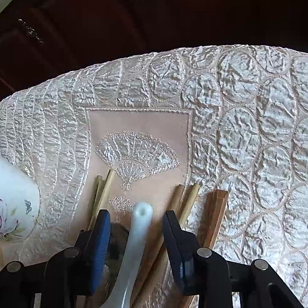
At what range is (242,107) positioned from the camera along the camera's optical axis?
0.120 m

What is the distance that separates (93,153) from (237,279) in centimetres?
15.8

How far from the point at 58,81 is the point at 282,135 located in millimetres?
224

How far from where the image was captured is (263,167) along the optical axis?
117 millimetres

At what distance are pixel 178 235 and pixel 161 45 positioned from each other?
630 mm

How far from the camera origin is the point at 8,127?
0.238 metres

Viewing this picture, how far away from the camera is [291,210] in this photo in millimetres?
104

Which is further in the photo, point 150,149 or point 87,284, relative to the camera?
point 150,149

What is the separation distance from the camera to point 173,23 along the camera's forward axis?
49.0 cm

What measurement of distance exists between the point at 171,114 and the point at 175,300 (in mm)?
136

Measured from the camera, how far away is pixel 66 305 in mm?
44

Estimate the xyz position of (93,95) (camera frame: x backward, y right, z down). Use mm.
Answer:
(-169, -55, -56)

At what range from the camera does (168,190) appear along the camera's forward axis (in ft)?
0.469

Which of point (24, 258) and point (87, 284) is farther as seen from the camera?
point (24, 258)

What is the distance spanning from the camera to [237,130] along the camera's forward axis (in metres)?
0.124

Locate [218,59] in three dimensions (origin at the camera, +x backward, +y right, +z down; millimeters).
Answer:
(-124, 49, -69)

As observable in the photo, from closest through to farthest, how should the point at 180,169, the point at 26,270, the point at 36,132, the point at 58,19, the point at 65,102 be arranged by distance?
the point at 26,270
the point at 180,169
the point at 65,102
the point at 36,132
the point at 58,19
